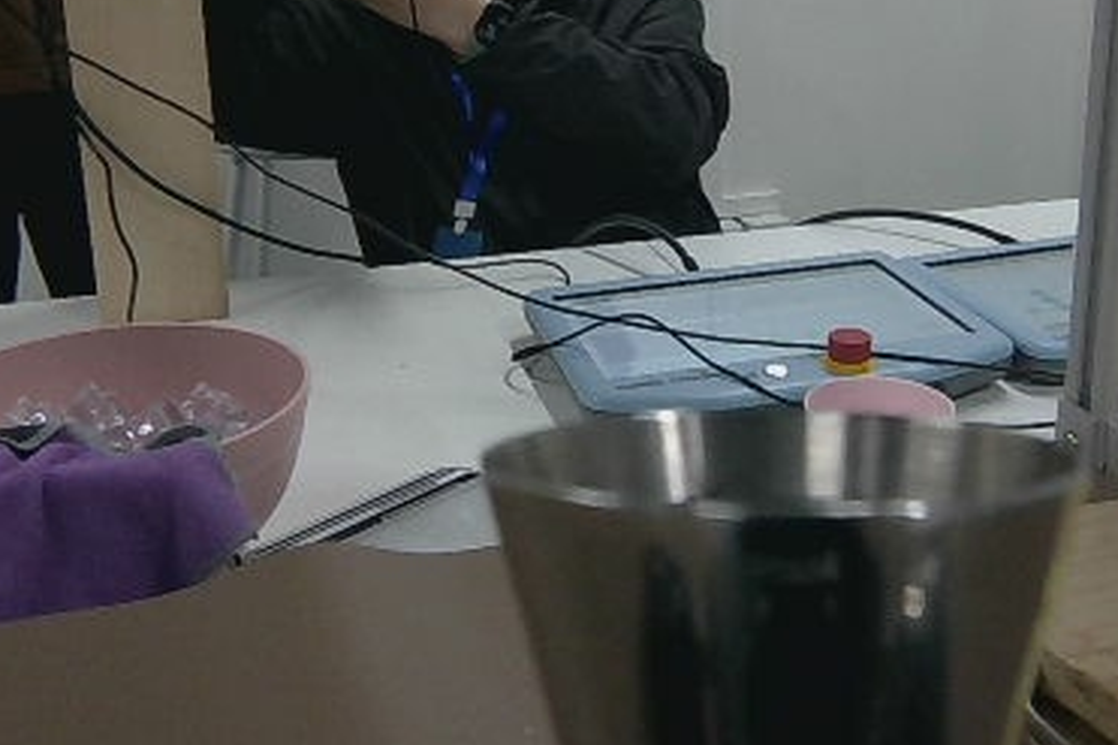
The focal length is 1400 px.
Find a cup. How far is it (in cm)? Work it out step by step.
Pixel: (781, 665)
Opposite edges: (534, 662), (1032, 662)
Size in the image = 1032 - 534 = 498 px
True size ≈ 5.0 cm
Distance = focal length · true size / size in the image = 1400 · 5.0 / 498 = 14.1 cm
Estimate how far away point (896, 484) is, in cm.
17.1
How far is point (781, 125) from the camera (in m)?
2.713
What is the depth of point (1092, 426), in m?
0.578
